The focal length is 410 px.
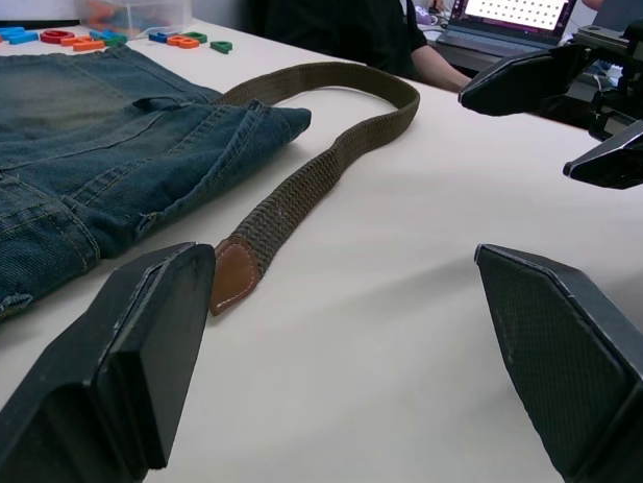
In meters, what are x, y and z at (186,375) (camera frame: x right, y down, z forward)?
(-0.026, 0.026, 0.079)

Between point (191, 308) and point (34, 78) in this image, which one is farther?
point (34, 78)

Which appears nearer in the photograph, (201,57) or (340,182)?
(340,182)

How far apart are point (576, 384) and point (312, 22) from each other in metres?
0.914

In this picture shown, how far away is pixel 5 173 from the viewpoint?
0.231m

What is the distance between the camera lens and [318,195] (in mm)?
279

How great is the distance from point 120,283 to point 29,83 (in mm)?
438

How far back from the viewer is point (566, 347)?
0.067 meters

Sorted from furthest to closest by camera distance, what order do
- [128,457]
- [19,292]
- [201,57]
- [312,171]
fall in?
[201,57] → [312,171] → [19,292] → [128,457]

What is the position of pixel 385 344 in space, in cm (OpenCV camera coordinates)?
(2.9, 4.8, 19.1)

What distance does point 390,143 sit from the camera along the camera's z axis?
1.279 feet

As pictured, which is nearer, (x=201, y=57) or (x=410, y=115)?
(x=410, y=115)

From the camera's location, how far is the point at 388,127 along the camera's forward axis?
1.238 ft

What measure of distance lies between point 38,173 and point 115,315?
0.716 feet

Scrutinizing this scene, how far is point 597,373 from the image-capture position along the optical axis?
0.061 metres

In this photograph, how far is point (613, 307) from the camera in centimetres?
6.6

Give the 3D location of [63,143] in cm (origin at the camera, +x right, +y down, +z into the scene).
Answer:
(-18.2, -6.9, 28.6)

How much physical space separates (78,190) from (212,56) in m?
0.434

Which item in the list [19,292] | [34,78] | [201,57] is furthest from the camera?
[201,57]

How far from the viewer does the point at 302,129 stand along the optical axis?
333 millimetres

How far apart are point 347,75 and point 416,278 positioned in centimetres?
34.6

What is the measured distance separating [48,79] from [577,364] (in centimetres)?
50.1

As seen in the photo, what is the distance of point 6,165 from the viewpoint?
246 mm
